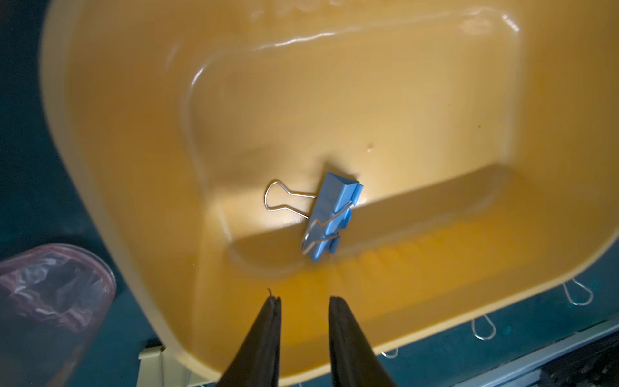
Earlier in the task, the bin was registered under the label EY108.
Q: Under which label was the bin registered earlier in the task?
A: The bin was registered under the label EY108.
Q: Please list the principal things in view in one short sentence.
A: The view includes a yellow-orange bin, a blue binder clip, two dark gripper fingers, a translucent container at the left, and wire loops along the lower right on a dark teal surface.
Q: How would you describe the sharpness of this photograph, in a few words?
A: Somewhat soft and slightly blurred.
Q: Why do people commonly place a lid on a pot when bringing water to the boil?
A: A lid retains heat and steam, so the water boils sooner.
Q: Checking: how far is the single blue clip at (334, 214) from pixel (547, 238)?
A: 12.7 cm or so.
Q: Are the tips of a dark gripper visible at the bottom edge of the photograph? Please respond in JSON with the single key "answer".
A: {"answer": "yes"}
